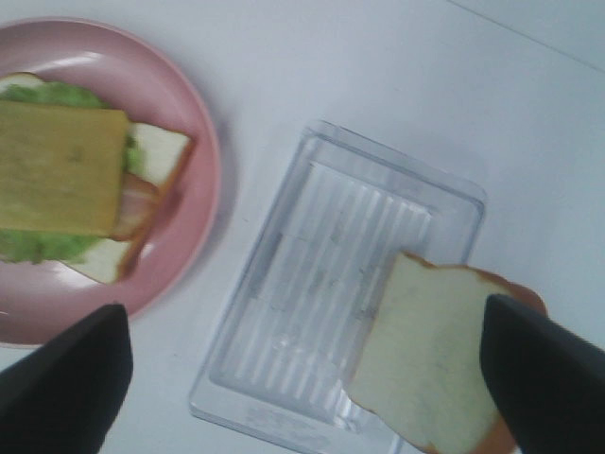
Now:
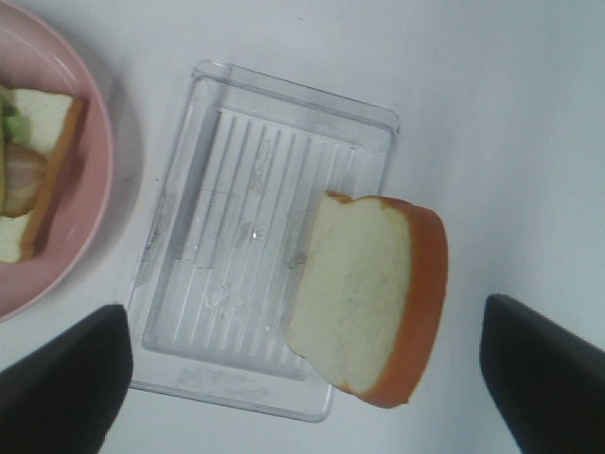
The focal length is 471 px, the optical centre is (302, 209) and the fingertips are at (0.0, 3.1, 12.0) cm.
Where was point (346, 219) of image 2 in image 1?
[431, 284]
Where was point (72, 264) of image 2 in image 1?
[165, 291]
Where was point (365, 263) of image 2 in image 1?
[457, 331]
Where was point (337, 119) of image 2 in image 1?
[425, 186]
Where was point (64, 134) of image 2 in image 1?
[174, 170]
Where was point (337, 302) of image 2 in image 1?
[419, 363]
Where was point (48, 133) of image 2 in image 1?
[161, 167]
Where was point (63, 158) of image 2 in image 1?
[167, 191]
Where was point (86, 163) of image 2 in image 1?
[184, 198]
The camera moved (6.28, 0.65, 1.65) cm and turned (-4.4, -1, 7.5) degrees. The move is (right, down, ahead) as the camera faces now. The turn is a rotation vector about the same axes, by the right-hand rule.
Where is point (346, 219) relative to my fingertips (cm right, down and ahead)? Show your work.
Same point in image 1: (431, 284)
Lens distortion: small
With the camera's turn undone = (431, 284) rotated by (4.4, 1, -7.5) degrees = (445, 230)
Parallax in x = 445 - 346 = 99 px
Pixels from centre = 445 - 302 = 143 px
Depth = (focal length * move right - pixels from centre * move ahead) / parallax = (471 * 6.28 - 143 * 1.65) / 99 = (2957.88 - 235.95) / 99 = 2721.93 / 99 = 27.5 cm
Right of the camera = (x - centre x) * depth / focal length = (346 - 302) * 27.5 / 471 = 2.6 cm
Down from the camera = (y - centre y) * depth / focal length = (219 - 209) * 27.5 / 471 = 0.6 cm
Offset = (right, down, depth) - fingertips = (2.6, 0.6, 27.5) - (0.0, 3.1, 12.0) = (2.6, -2.5, 15.5) cm
Between the fingers? no
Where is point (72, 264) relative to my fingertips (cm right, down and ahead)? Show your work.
Same point in image 1: (165, 291)
Lens distortion: small
With the camera's turn undone = (165, 291) rotated by (4.4, 1, -7.5) degrees = (185, 270)
Parallax in x = 185 - 72 = 113 px
Pixels from centre = 185 - 302 = -117 px
Depth = (focal length * move right - pixels from centre * move ahead) / parallax = (471 * 6.28 - (-117) * 1.65) / 113 = (2957.88 - (-193.05)) / 113 = 3150.93 / 113 = 27.9 cm
Right of the camera = (x - centre x) * depth / focal length = (72 - 302) * 27.9 / 471 = -13.6 cm
Down from the camera = (y - centre y) * depth / focal length = (264 - 209) * 27.9 / 471 = 3.3 cm
Offset = (right, down, depth) - fingertips = (-13.6, 3.3, 27.9) - (0.0, 3.1, 12.0) = (-13.6, 0.2, 15.9) cm
Between the fingers? no
